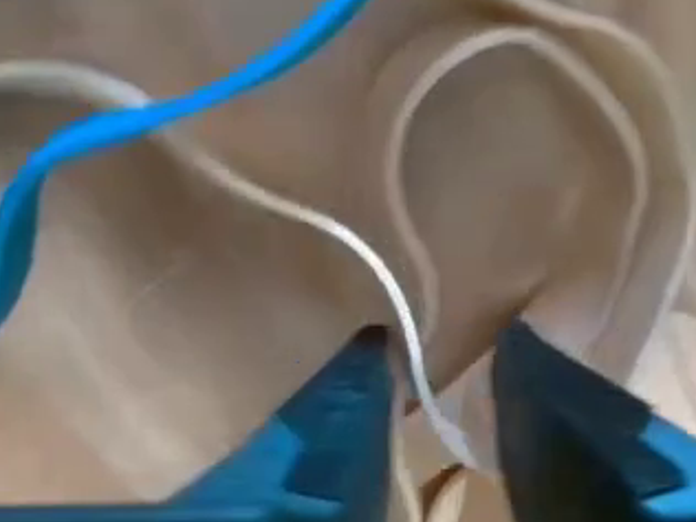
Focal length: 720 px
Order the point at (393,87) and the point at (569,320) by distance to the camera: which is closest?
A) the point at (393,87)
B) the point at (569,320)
A
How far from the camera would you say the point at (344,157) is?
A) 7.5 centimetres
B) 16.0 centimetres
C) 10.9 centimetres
C
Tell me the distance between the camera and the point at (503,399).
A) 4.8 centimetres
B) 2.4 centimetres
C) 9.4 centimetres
C
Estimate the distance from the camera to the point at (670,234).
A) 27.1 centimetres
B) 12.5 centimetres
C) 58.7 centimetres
B
